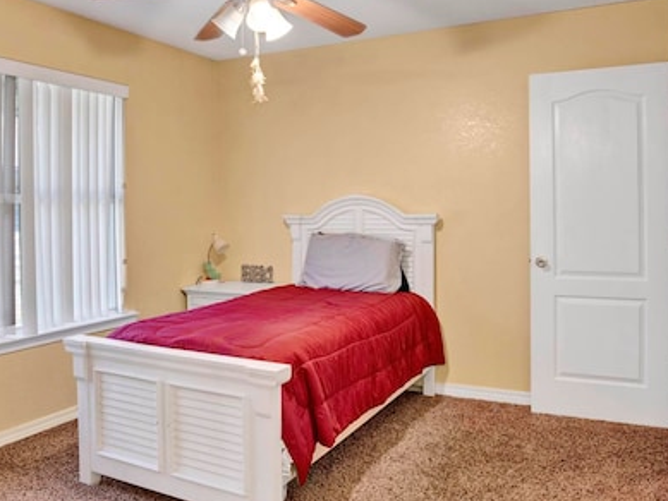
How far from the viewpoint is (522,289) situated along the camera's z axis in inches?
160

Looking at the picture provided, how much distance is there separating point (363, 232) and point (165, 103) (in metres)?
1.69

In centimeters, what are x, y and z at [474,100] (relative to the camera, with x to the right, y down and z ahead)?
(91, -98, 412)

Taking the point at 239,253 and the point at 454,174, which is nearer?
the point at 454,174

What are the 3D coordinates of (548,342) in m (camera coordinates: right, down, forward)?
(1.25, 0.53, 3.85)

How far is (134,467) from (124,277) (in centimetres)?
170

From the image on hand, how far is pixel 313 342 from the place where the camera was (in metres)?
2.77

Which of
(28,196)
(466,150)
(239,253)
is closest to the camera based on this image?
(28,196)

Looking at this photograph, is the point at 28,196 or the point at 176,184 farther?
the point at 176,184

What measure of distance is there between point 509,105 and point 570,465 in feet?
6.99

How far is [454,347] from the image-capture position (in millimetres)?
4252

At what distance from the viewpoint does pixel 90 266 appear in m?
3.85

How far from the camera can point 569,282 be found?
149 inches

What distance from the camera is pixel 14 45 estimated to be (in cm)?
328

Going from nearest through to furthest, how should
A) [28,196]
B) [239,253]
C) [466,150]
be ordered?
1. [28,196]
2. [466,150]
3. [239,253]

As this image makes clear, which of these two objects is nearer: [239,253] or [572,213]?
[572,213]

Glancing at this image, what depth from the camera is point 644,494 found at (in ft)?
9.22

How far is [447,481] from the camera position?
2.93 meters

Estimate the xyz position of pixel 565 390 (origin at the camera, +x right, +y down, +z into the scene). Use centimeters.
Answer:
(134, 80, 383)

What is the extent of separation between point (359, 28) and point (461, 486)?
2101mm

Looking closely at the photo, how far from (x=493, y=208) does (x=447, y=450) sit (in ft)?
5.18

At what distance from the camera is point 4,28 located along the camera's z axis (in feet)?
10.6

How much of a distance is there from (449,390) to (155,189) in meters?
2.41
